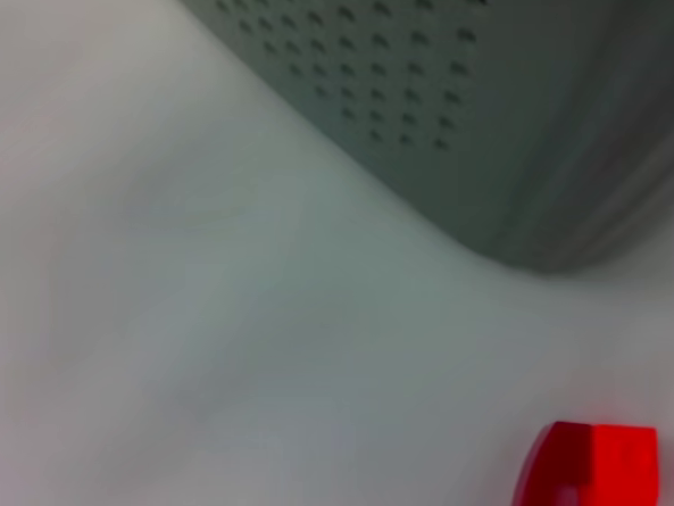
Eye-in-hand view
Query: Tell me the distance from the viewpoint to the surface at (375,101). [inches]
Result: 6.9 inches
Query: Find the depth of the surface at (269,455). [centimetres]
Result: 20.3 centimetres
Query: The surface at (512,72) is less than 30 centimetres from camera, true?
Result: yep
